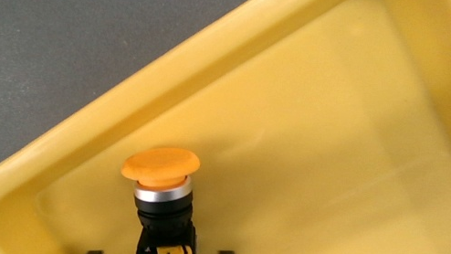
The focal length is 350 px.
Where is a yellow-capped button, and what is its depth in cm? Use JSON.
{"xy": [160, 168], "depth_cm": 16.2}
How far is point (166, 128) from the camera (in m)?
0.19
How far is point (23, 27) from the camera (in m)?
0.19
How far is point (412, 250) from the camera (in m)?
0.20
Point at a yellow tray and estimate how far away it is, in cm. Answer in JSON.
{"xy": [316, 101], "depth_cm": 18.3}
